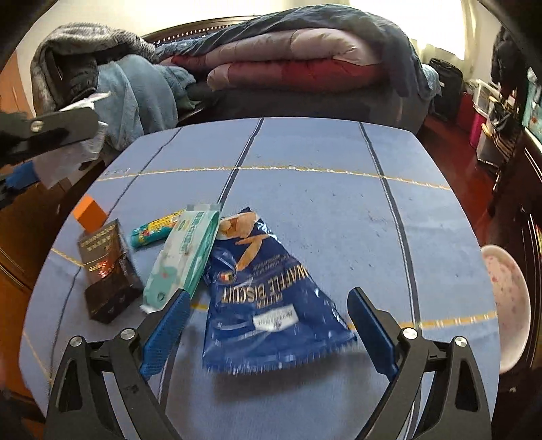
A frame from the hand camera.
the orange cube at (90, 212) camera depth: 18.3 centimeters
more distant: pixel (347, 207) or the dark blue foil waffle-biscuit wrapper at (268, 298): pixel (347, 207)
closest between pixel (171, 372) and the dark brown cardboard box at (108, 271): pixel (171, 372)
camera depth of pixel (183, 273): 12.9 centimeters
